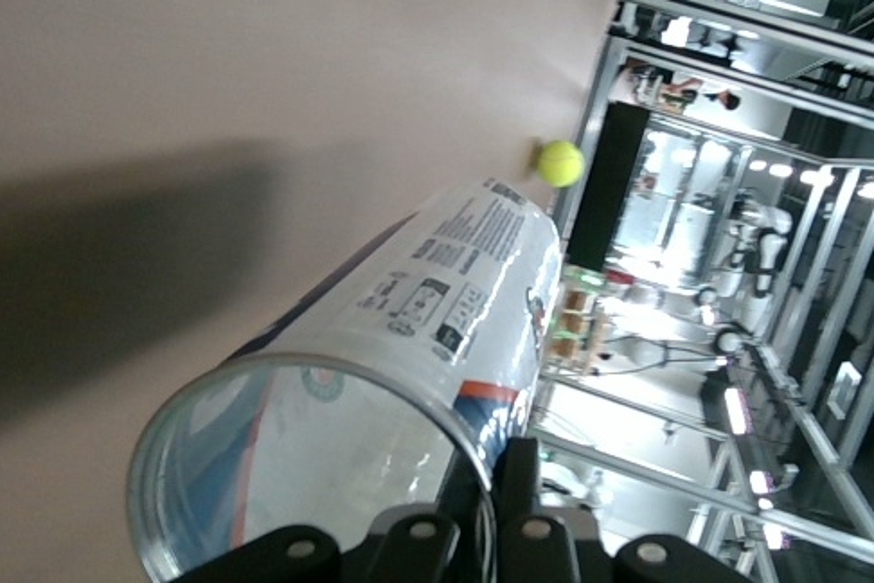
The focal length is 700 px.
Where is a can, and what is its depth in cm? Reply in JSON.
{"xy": [434, 357], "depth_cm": 14.9}
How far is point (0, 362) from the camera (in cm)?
19.0
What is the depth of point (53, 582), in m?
0.242
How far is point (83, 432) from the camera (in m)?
0.232
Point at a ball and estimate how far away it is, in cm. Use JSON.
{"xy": [561, 161], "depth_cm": 100.2}
